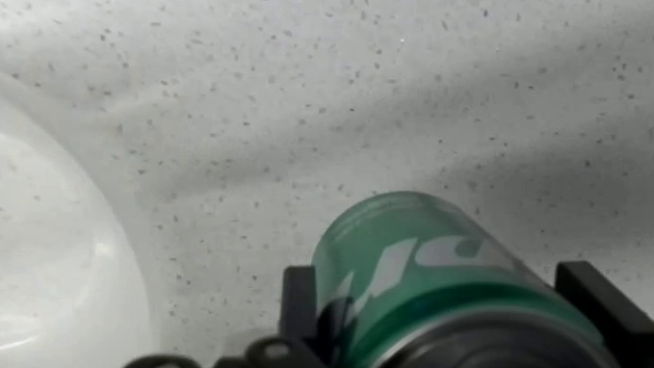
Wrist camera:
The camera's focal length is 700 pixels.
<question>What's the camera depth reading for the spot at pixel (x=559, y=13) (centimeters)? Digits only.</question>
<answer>30.8</answer>
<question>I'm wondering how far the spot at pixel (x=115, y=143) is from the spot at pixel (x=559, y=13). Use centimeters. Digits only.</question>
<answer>20.3</answer>
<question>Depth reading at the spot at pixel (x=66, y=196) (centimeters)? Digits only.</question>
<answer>32.3</answer>
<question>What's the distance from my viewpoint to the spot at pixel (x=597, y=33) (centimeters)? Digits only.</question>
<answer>31.2</answer>
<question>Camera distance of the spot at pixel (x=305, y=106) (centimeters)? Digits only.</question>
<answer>31.6</answer>
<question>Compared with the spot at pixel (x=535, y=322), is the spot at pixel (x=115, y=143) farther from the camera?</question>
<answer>Yes</answer>
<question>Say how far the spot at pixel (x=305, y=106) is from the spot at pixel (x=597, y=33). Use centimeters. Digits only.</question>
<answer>13.0</answer>
